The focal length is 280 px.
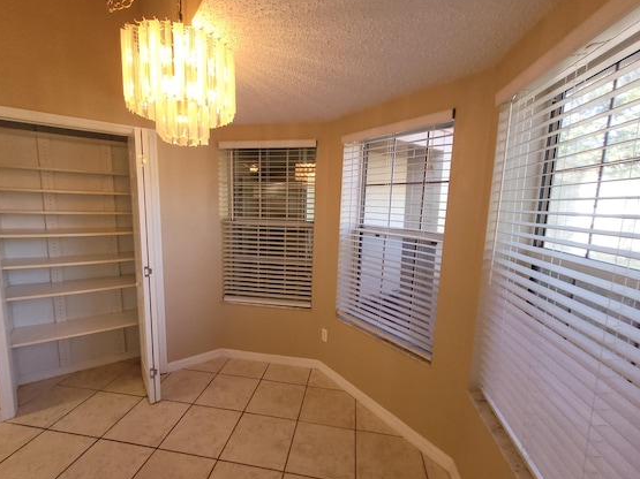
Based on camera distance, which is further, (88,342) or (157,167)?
(88,342)

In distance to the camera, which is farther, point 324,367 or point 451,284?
point 324,367

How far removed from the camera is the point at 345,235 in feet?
7.44

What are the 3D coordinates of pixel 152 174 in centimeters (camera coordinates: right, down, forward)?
(-117, -46, 194)

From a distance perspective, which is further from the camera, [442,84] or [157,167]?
[157,167]

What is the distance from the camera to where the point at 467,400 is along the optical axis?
1.48m

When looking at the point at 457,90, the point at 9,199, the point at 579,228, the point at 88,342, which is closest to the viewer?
the point at 579,228

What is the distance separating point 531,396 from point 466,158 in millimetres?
1094

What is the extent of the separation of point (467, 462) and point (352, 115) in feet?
7.26

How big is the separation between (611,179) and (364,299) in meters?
1.57

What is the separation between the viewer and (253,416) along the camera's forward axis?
200 centimetres

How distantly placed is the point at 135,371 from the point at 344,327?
190cm

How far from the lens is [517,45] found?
1.21 meters

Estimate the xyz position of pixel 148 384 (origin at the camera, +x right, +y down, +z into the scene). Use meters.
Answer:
(-1.28, 1.08, 2.06)

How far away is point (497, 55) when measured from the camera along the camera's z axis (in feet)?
4.27

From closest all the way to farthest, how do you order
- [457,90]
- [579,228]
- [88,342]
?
[579,228] → [457,90] → [88,342]

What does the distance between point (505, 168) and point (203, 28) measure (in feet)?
4.53

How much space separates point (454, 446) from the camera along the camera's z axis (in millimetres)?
1604

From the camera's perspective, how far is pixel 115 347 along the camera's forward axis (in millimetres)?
2592

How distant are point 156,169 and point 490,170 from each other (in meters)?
2.06

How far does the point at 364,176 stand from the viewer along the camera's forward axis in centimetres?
216

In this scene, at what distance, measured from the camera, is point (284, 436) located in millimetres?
1840

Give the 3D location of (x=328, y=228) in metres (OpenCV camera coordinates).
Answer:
(0.06, -0.09, 2.38)
